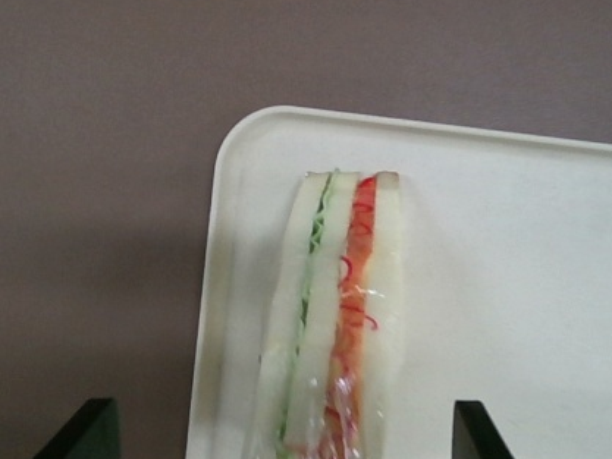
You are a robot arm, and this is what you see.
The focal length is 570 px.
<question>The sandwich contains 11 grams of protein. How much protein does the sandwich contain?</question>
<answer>11 grams</answer>
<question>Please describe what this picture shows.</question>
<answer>The picture shows a wrapped sandwich with green and reddish-orange fillings lying on a cream tray, which rests on a brown surface, with two dark gripper tips visible at the bottom edge.</answer>
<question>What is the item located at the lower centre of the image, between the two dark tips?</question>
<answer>A wrapped sandwich</answer>
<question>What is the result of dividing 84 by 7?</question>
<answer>12</answer>
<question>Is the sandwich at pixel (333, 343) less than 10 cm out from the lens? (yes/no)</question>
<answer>no</answer>
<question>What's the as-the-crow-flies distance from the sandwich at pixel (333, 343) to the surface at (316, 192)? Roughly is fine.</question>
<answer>about 9 cm</answer>
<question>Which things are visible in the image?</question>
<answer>A wrapped sandwich, a cream tray, a brown surface and two dark gripper tips are visible.</answer>
